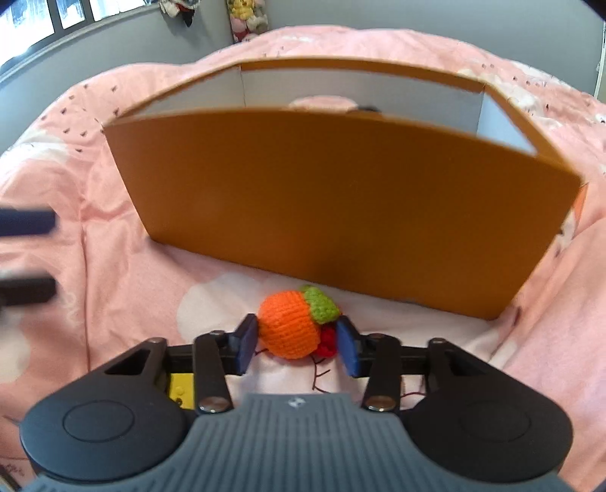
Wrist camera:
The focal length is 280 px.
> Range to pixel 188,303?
Around 0.188 m.
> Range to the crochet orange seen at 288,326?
Around 0.134 m.
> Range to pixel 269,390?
Around 0.153 m.
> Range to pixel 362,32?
Around 0.427 m.
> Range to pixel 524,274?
Around 0.124 m.
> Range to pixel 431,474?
Around 0.034 m.
